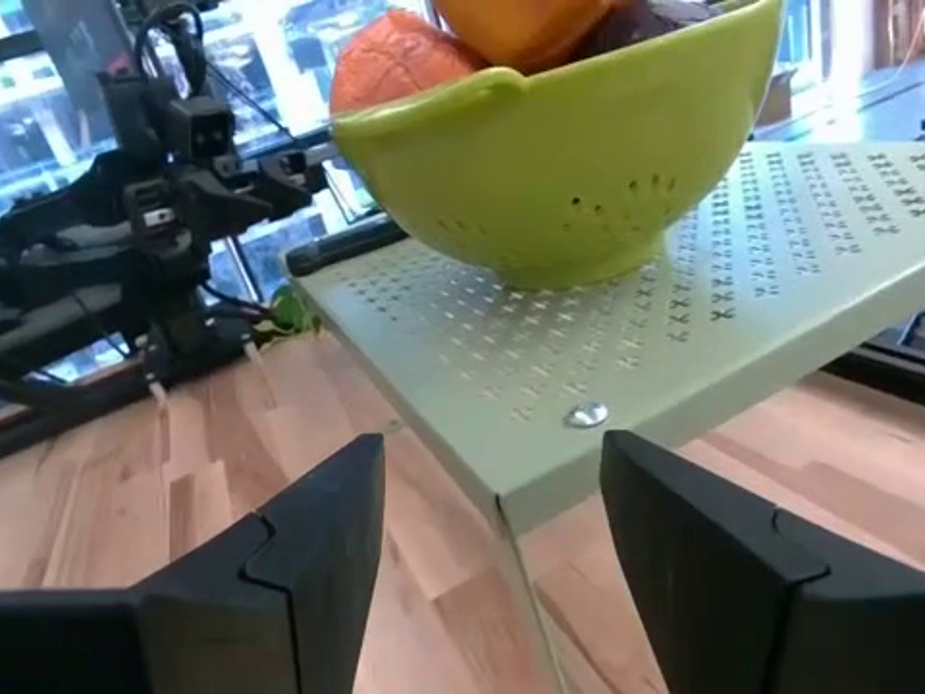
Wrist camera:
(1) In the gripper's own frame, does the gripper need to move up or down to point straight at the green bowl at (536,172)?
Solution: up
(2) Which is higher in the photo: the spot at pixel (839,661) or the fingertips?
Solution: the fingertips
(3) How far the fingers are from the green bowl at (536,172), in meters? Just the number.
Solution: 0.083
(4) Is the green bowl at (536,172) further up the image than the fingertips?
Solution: yes
